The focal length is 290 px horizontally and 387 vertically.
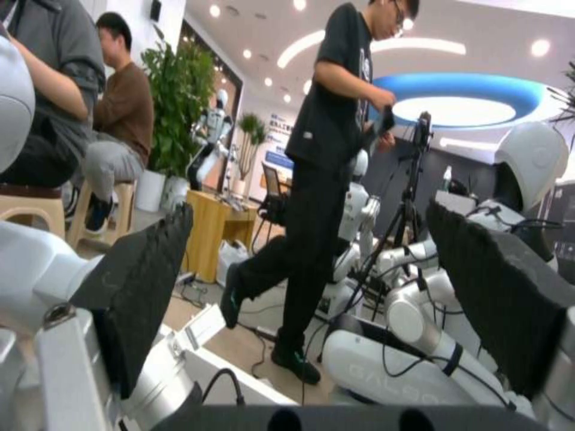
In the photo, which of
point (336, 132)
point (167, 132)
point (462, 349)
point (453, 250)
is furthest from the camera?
point (167, 132)

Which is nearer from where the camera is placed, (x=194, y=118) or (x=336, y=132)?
(x=336, y=132)

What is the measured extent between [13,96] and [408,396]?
100.6 centimetres

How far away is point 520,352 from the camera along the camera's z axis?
0.264 feet

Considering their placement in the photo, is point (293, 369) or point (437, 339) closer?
point (437, 339)

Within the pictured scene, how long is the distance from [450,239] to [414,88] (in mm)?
5107

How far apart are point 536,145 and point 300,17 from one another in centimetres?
407.0

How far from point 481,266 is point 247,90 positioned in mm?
6325

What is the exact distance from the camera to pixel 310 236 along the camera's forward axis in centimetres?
136.5

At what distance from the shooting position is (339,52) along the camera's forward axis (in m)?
1.344

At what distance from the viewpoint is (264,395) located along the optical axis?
542 millimetres

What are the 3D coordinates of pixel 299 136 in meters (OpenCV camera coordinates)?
(0.052, -0.286, 1.400)

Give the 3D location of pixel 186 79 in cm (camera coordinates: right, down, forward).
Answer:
(-116.7, -116.7, 329.2)

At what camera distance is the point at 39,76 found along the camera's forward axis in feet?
3.294

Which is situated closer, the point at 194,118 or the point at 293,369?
the point at 293,369

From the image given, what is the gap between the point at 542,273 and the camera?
0.267ft

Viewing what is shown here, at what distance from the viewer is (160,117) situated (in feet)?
10.448

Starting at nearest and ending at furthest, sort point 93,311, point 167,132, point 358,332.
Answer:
point 93,311 < point 358,332 < point 167,132

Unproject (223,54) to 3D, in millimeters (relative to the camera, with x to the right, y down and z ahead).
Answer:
(-1300, -2386, 5707)

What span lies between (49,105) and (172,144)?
2.184 metres

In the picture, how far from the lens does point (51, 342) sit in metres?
0.066

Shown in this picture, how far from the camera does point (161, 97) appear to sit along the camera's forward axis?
3.174 meters

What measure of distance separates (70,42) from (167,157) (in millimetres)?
2150
